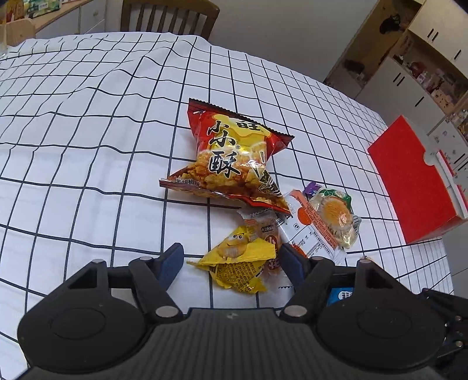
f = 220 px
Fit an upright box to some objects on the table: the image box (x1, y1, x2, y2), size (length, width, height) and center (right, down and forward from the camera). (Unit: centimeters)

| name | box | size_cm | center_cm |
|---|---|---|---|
| yellow candy wrapper | [187, 226, 276, 293] | [5.7, 5.0, 4.0] | [0.9, 5.3, 15.5] |

